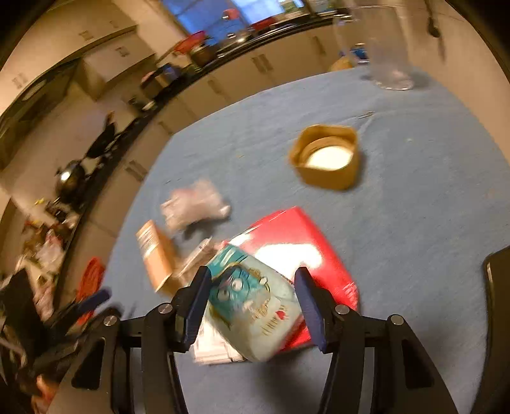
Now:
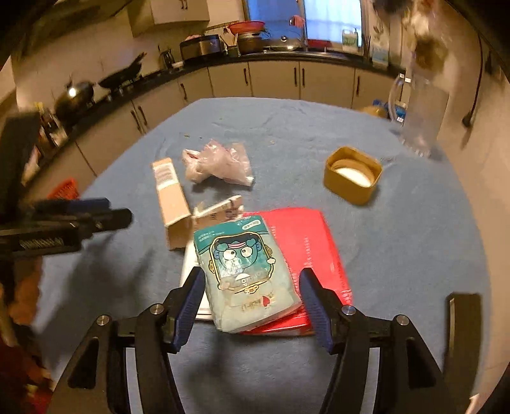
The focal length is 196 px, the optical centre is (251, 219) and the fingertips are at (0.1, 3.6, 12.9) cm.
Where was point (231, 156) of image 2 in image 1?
[196, 197]
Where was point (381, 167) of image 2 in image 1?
[355, 132]
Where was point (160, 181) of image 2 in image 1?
[145, 248]
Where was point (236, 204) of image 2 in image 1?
[210, 246]
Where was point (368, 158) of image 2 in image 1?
[338, 127]
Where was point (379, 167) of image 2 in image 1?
[352, 133]
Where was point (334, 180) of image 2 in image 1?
[308, 174]
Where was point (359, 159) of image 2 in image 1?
[330, 133]
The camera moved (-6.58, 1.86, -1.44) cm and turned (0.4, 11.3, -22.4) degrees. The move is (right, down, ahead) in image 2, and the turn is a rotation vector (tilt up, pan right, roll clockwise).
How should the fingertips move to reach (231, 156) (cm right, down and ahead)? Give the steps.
Match in image 1: (196, 197)
Lens distortion: small
Without the rotation = (196, 197) rotated by (-0.4, -11.3, 22.4) degrees = (166, 168)
Parallax in x = 166 - 231 = -65 px
Pixels from centre = 166 - 251 = -85 px
Depth = (focal length × move right - pixels from centre × move ahead) / parallax = (196 × (-6.58) - (-85) × (-1.44)) / (-65) = (-1289.68 - 122.4) / (-65) = -1412.08 / (-65) = 21.7 cm
Right of the camera ≈ -2.3 cm
Down from the camera ≈ -7.3 cm
Offset = (right, down, depth) - fingertips = (-2.3, -7.3, 21.7) - (0.1, 3.6, 12.9) = (-2.4, -10.9, 8.8) cm
Between the fingers? no
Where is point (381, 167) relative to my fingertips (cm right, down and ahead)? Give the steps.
Match in image 1: (355, 132)
Lens distortion: too large to triangulate
Depth by eye ≈ 19.6 cm
Right of the camera ≈ 16.0 cm
Down from the camera ≈ -6.5 cm
Offset = (right, down, depth) - fingertips = (16.0, -6.5, 19.6) - (0.1, 3.6, 12.9) = (15.9, -10.1, 6.7) cm
Between the fingers? no
